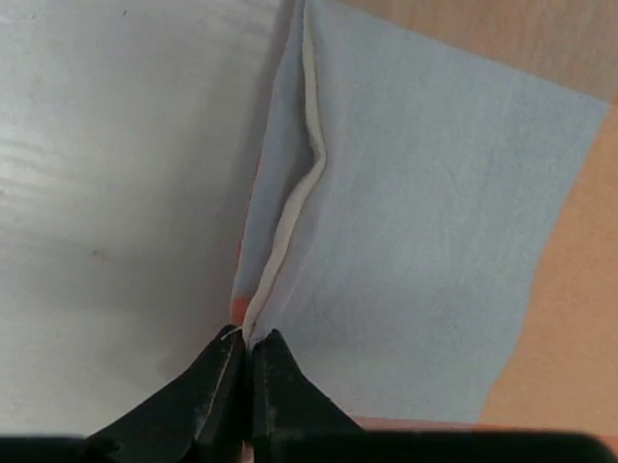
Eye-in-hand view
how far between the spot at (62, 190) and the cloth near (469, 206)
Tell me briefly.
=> Around 4.2 inches.
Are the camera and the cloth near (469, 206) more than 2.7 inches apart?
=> Yes.
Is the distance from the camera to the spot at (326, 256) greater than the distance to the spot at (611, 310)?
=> No.
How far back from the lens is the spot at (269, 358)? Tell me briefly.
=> Close to 4.5 inches.
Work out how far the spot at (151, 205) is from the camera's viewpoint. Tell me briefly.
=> 5.5 inches or so.
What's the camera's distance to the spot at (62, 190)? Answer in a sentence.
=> It's about 5.3 inches away.
